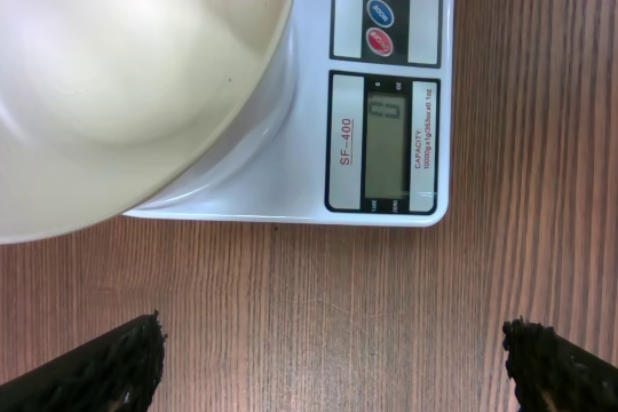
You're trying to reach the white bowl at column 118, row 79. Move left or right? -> Left
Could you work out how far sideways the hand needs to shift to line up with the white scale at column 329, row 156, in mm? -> 7 millimetres to the left
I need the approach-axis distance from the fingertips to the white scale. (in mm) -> 99 millimetres
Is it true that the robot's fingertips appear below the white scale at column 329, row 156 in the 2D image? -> Yes
